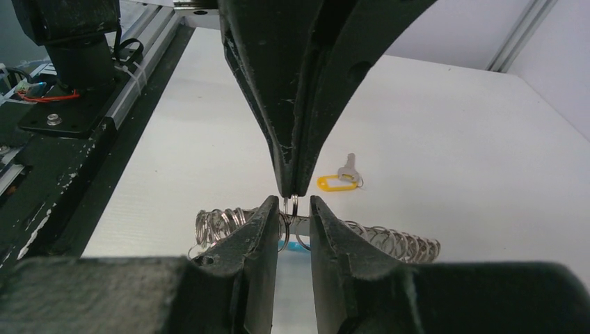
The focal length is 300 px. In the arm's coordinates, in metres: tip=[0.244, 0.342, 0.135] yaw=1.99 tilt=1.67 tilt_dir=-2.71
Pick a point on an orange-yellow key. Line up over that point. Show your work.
Orange-yellow key: at (338, 182)
Spot straight below the gripper: (293, 201)
Offset right in the image ≈ 0.069 m
Offset up in the image ≈ 0.138 m
Image right, in the arm's axes = (cos(yaw), sin(yaw)) = (cos(1.99), sin(1.99)) = (-0.407, 0.913)
Image up, in the arm's axes = (-sin(yaw), cos(yaw)) = (-0.913, -0.407)
Move = offset right * image right + offset up * image up = 0.069 * (-0.407, 0.913) + 0.138 * (-0.913, -0.407) = (-0.154, 0.007) m
Target = tip + move = (0.244, 0.342) + (-0.154, 0.007) = (0.090, 0.349) m
Length of the move = sqrt((-0.154)^2 + 0.007^2) = 0.154 m
Lined up already (within 0.02 m)? 0.154 >= 0.02, so no
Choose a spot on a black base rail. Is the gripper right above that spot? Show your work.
Black base rail: at (69, 104)
Spot straight below the gripper: (293, 201)
Offset right in the image ≈ -0.253 m
Offset up in the image ≈ 0.207 m
Image right, in the arm's axes = (cos(yaw), sin(yaw)) = (cos(1.99), sin(1.99)) = (-0.407, 0.913)
Image up, in the arm's axes = (-sin(yaw), cos(yaw)) = (-0.913, -0.407)
Move = offset right * image right + offset up * image up = -0.253 * (-0.407, 0.913) + 0.207 * (-0.913, -0.407) = (-0.086, -0.315) m
Target = tip + move = (0.244, 0.342) + (-0.086, -0.315) = (0.158, 0.027) m
Length of the move = sqrt((-0.086)^2 + (-0.315)^2) = 0.327 m
Lined up (within 0.02 m)? 0.327 >= 0.02, so no
